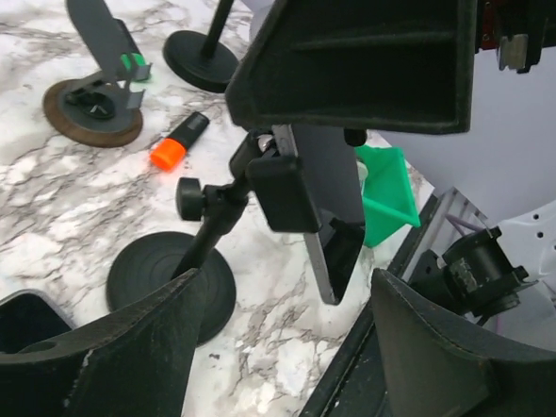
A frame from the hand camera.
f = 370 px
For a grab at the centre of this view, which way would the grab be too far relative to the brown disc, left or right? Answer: Right
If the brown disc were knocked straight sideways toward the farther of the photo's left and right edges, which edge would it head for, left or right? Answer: Right
